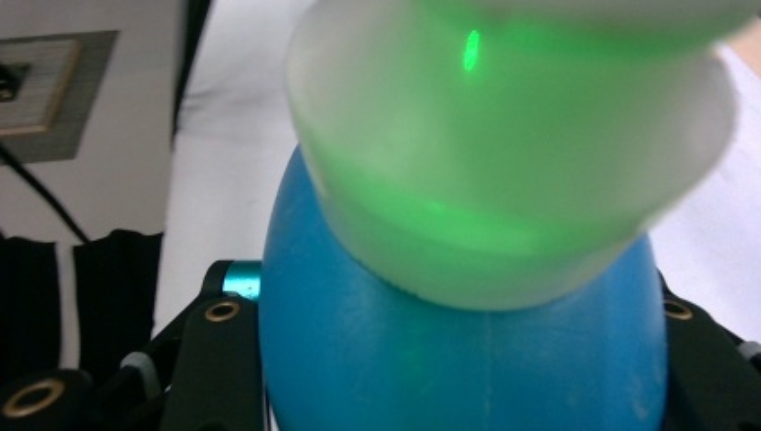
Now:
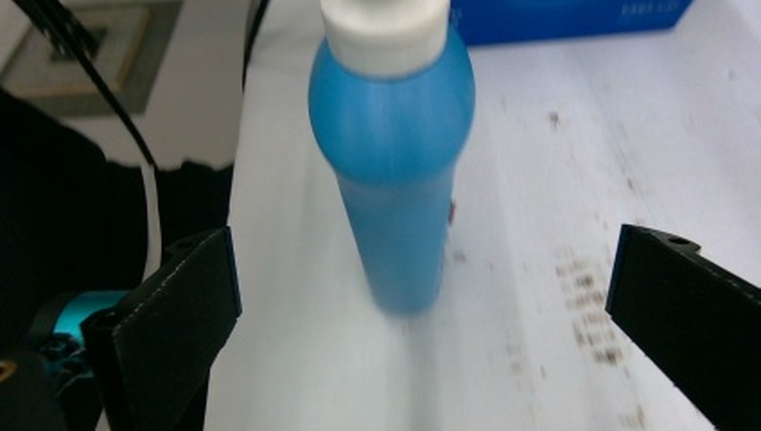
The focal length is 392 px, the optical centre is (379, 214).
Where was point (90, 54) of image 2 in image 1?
[9, 93]
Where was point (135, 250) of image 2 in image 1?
[44, 354]
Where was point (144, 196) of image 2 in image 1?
[58, 283]
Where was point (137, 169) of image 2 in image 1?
[52, 244]
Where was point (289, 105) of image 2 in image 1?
[225, 179]
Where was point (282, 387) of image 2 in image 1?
out of view
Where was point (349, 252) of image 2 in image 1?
hidden
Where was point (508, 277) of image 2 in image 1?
hidden
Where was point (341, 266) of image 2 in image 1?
hidden
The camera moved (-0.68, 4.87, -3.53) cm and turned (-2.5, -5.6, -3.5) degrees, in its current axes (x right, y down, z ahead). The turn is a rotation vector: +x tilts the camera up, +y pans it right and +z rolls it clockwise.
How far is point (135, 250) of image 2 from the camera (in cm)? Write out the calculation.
Match in image 1: (44, 354)
Lens distortion: small
Corrected for the turn = (44, 354) rotated by (2.5, 5.6, 3.5) degrees = (102, 308)
Disparity in y = 308 − 250 = 58 px
Pixels from centre = 308 − 214 = 94 px
Depth = (focal length × move down − pixels from centre × move ahead) ÷ disparity = (392 × 4.87 − 94 × (-3.53)) ÷ 58 = (1909.04 − (-331.82)) ÷ 58 = 2240.86 ÷ 58 = 38.6 cm
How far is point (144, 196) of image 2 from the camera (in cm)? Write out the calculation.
Match in image 1: (58, 283)
Lens distortion: small
Corrected for the turn = (58, 283) rotated by (2.5, 5.6, 3.5) degrees = (116, 244)
Disparity in y = 244 − 196 = 48 px
Pixels from centre = 244 − 214 = 30 px
Depth = (focal length × move down − pixels from centre × move ahead) ÷ disparity = (392 × 4.87 − 30 × (-3.53)) ÷ 48 = (1909.04 − (-105.9)) ÷ 48 = 2014.94 ÷ 48 = 42.0 cm
